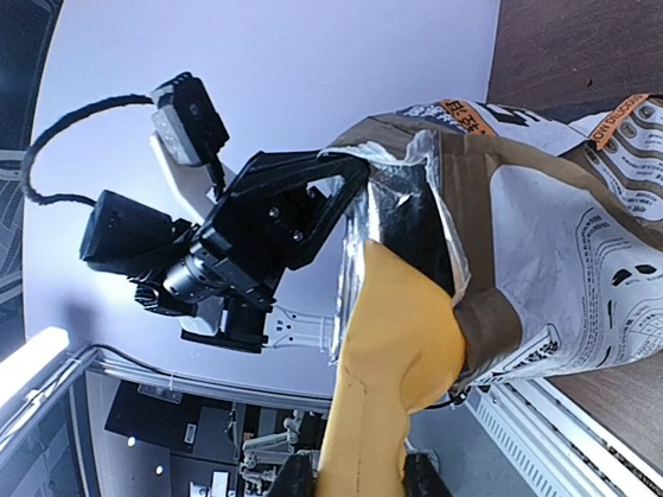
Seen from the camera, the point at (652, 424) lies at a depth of 26 cm.
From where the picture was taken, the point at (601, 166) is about 20 cm away.
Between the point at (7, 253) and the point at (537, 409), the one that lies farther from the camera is the point at (7, 253).
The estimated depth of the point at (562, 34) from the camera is 48 cm.
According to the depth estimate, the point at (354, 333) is 13 cm from the camera.
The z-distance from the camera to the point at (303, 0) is 71 cm.
